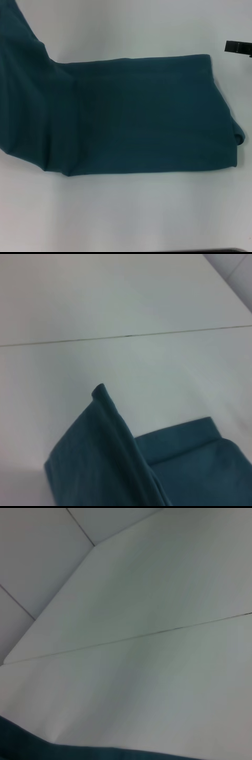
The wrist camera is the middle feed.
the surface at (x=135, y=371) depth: 57.2 cm
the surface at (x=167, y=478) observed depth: 45.9 cm
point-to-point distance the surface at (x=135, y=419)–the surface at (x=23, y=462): 18.8 cm
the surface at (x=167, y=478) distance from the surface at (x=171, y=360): 25.4 cm
